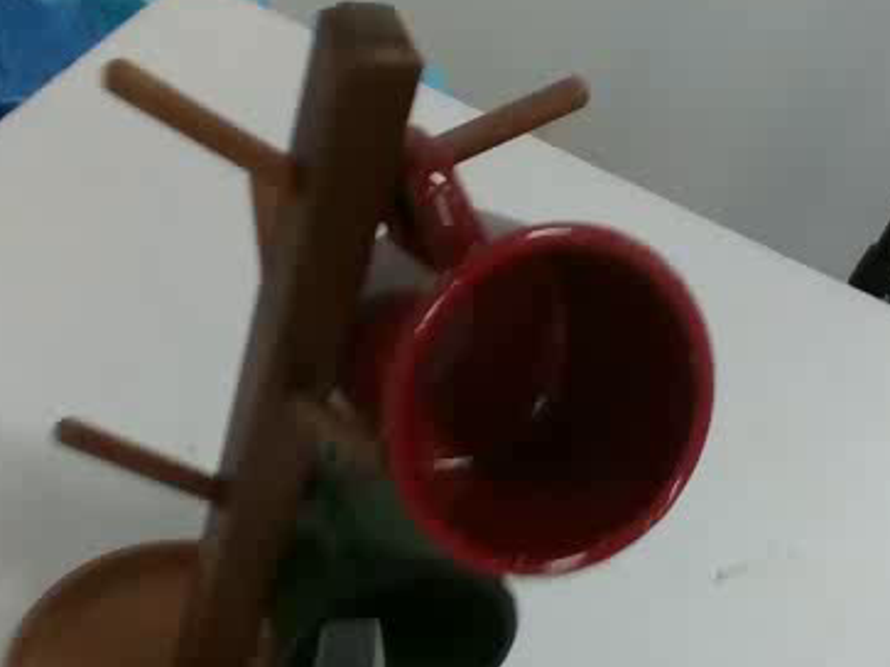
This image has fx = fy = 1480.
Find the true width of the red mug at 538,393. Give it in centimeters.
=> 10.1 centimeters
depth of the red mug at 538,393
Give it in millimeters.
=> 467 millimeters
